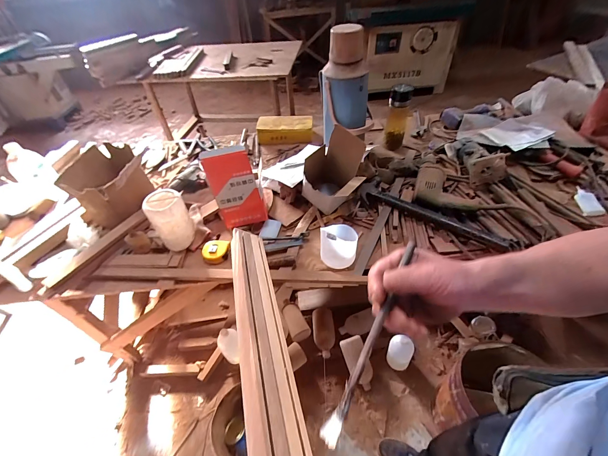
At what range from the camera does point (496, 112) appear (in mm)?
1163

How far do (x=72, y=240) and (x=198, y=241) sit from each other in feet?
1.171

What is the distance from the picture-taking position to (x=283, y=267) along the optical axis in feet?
2.433

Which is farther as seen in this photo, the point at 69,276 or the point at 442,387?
the point at 442,387

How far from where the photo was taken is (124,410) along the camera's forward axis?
3.750 ft

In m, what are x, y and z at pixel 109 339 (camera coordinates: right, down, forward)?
(-0.737, 0.423, 1.071)

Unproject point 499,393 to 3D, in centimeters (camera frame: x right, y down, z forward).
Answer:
(32.4, 27.4, 46.9)

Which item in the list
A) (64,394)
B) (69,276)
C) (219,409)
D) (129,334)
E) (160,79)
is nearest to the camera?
(69,276)

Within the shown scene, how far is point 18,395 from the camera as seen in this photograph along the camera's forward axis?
3.983ft

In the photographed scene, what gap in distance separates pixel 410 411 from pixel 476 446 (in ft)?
2.385

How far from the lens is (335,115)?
100.2cm

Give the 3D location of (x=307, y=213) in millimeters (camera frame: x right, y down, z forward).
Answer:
(10, -46, 882)

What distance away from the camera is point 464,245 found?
0.753 m

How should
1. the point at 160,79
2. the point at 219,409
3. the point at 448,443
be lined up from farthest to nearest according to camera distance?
1. the point at 160,79
2. the point at 219,409
3. the point at 448,443

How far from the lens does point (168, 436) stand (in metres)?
1.082

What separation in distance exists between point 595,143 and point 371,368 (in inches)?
44.93

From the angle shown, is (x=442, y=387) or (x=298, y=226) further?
(x=442, y=387)

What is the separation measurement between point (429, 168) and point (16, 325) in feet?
6.428

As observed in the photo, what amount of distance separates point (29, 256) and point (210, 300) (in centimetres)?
77.7

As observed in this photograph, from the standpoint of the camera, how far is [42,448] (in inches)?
42.92

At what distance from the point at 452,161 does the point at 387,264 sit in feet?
2.895

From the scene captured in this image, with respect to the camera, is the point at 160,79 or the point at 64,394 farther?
the point at 160,79

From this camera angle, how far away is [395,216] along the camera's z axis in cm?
84.1
